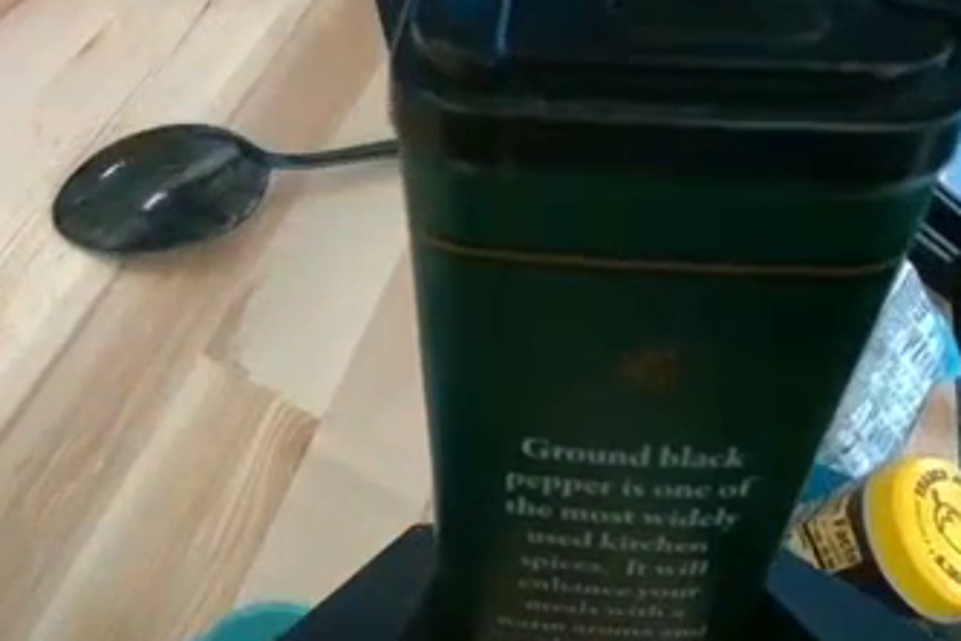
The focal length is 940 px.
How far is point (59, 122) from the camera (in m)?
0.305
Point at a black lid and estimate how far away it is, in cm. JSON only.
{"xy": [595, 47], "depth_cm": 4.9}
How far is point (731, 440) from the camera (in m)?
0.065
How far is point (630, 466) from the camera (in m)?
0.068
